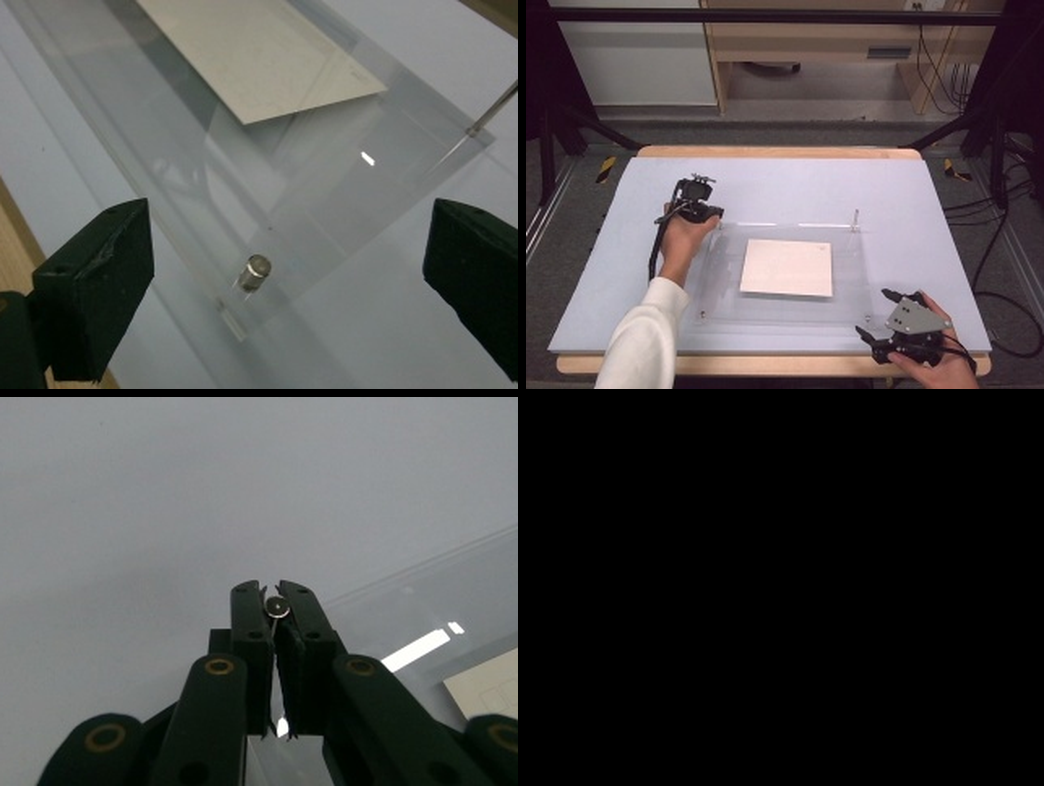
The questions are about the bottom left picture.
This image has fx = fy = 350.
(1) How far is pixel (331, 533) from me, looking through this camera? (in millimetres) Tell me briefly.
Solution: Roughly 171 millimeters from the viewpoint.
(2) How far is the small metal pin seen at (279, 608) from me, looking through this camera? (in millimetres) Tell me briefly.
Solution: Roughly 96 millimeters from the viewpoint.
(3) How far is pixel (133, 575) from me, looking through this camera? (in millimetres) Tell me briefly.
Solution: Roughly 150 millimeters from the viewpoint.
(4) How far is pixel (504, 655) from me, looking through this camera? (in millimetres) Tell me briefly.
Solution: Roughly 162 millimeters from the viewpoint.
(5) How far is pixel (343, 489) from me, looking through this camera? (in millimetres) Tell me briefly.
Solution: Roughly 181 millimeters from the viewpoint.
(6) How far is pixel (411, 495) from me, looking through this camera? (in millimetres) Tell me briefly.
Solution: Roughly 186 millimeters from the viewpoint.
(7) Are the camera and pixel (73, 517) less than 72 millimeters apart?
Solution: No.
